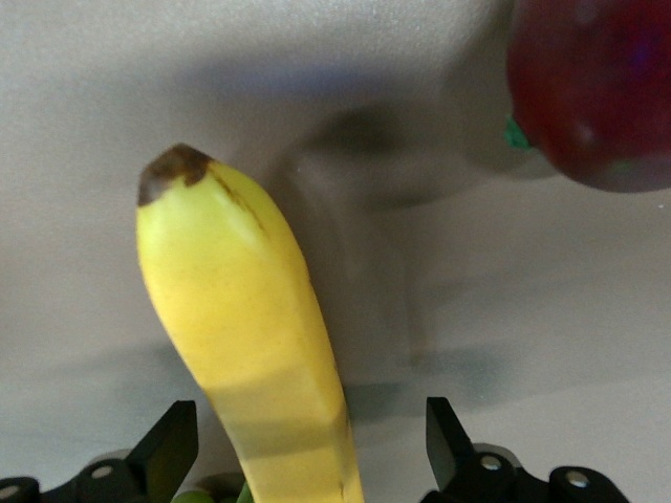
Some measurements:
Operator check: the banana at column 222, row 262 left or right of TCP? left
